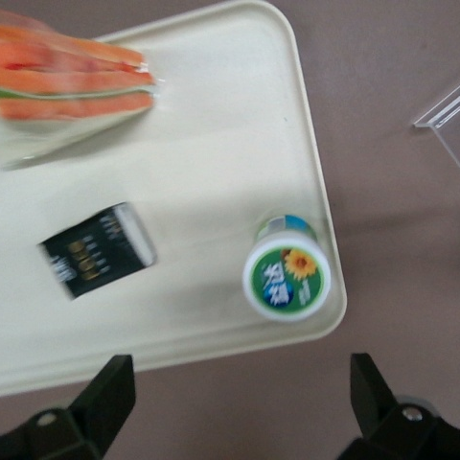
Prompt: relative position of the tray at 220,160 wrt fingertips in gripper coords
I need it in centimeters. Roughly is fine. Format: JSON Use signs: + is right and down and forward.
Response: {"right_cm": -3, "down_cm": -9, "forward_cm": 15}

